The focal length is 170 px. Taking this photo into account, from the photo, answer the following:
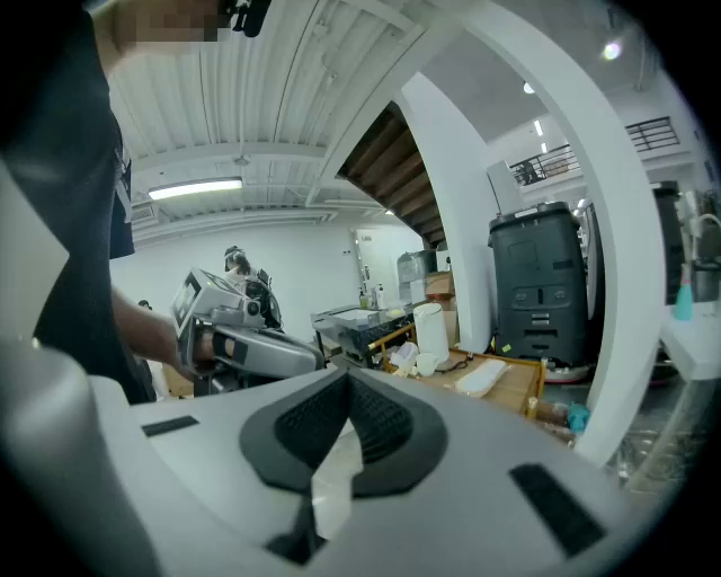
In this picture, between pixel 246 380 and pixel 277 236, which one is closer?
pixel 246 380

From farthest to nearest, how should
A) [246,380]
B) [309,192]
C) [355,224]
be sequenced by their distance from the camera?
[355,224] → [309,192] → [246,380]

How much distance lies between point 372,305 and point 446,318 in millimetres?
615

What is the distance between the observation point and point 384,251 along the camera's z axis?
4.16 metres

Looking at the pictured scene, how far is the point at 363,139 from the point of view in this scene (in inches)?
68.96

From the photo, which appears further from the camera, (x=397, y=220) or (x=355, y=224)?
(x=397, y=220)

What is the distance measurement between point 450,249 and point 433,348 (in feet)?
2.21

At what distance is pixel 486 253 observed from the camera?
1.15m

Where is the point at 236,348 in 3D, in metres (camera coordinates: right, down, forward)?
(-0.116, 0.060, 0.144)

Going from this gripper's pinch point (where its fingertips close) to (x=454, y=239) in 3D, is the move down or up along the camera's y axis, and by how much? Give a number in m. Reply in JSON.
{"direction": "up", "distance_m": 0.366}

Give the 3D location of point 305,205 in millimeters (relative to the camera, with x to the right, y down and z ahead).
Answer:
(-837, -1466, 2808)

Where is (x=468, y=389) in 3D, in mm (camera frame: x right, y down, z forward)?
(376, 331, 446)

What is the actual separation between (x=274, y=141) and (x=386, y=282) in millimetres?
3478

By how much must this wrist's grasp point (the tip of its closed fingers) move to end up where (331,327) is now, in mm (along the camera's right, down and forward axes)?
(-151, 240, 1136)

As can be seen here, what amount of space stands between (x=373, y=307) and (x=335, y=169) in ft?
6.22

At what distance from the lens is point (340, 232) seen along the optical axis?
12.270 feet

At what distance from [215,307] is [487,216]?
1.91m

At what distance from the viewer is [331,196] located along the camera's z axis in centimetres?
293.8

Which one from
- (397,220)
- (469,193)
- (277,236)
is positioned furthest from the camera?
(397,220)

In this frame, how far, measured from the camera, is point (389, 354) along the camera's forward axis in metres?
0.86

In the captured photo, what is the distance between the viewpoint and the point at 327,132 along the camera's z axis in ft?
5.24

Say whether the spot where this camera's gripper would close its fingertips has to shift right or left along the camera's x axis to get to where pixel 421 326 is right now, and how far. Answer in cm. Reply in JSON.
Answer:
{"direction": "right", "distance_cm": 30.8}

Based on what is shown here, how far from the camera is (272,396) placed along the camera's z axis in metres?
0.07

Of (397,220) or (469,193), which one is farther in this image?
(397,220)

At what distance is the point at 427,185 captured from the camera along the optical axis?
206.5 cm

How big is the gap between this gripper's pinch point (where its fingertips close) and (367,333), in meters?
0.79

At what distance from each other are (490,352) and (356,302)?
9.542ft
